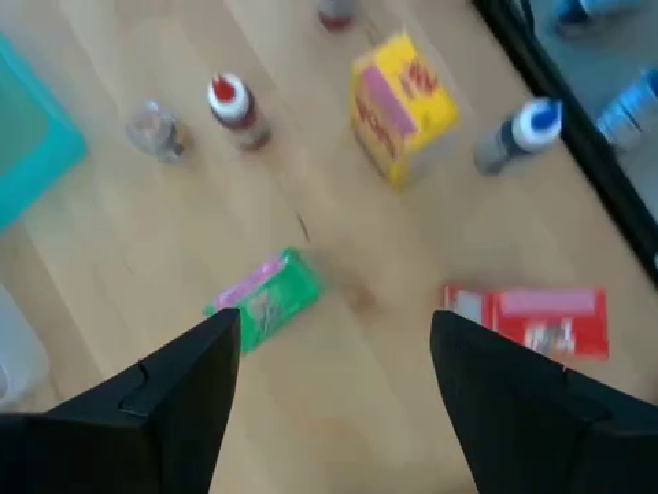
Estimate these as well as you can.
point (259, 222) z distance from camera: 16.0 inches
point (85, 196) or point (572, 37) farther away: point (572, 37)
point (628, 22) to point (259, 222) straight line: 52.2 inches
